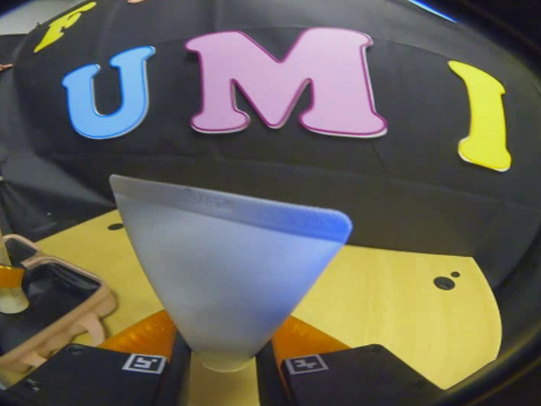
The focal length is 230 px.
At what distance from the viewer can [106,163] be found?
53.9cm

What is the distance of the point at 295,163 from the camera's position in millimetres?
458

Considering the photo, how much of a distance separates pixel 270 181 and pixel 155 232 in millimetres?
442

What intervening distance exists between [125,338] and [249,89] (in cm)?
45.8

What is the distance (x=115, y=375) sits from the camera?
40 millimetres

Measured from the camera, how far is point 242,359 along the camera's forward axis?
0.296 ft

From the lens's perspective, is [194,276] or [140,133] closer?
[194,276]

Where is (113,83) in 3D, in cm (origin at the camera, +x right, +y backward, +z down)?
(-37.3, -40.9, -37.8)

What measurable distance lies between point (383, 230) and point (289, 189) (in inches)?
9.60

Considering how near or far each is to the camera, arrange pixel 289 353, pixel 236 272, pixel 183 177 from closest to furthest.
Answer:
pixel 236 272 < pixel 289 353 < pixel 183 177

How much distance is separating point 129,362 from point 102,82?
683 mm

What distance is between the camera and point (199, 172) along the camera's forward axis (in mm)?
517

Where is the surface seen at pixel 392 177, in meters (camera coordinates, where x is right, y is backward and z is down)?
(0.255, -0.417, -0.066)

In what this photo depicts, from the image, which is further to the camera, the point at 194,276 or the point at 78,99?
the point at 78,99

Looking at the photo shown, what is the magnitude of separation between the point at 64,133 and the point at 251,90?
56.3 centimetres

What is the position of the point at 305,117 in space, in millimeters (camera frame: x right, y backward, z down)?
(73, -404, -183)

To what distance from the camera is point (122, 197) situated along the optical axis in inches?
2.13

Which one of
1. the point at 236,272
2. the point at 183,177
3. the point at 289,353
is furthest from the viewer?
the point at 183,177

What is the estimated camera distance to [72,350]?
0.043 m

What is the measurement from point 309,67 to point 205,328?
1.489 feet

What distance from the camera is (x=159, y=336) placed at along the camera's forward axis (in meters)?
0.083

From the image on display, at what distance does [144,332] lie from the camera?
83 mm
